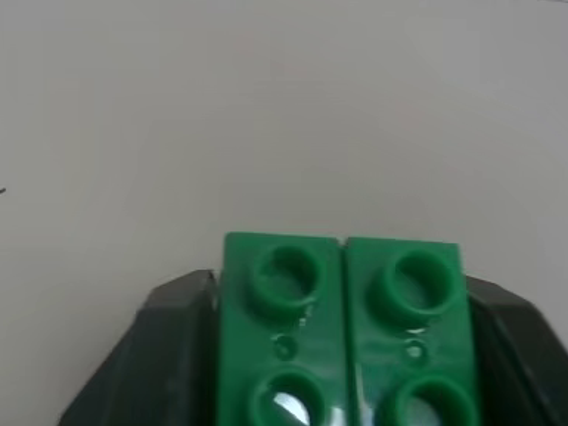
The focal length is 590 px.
**Question:** Checking: how far is pixel (343, 358) from my camera right now, in metres? Use a full sentence.
**Answer:** From the viewpoint of this photo, pixel (343, 358) is 0.074 meters away.

**Question:** What depth would a depth sensor at the camera report for pixel (198, 302), in metres? Use a full sentence.
**Answer:** From where the picture was taken, pixel (198, 302) is about 0.081 meters away.

**Question:** Range to pixel (478, 339), in metres? Use a full sentence.
**Answer:** The scene depth at pixel (478, 339) is 0.078 meters.

**Question:** I need to know: is pixel (487, 335) over 0.1 meters from the camera? (yes/no)
**Answer:** no

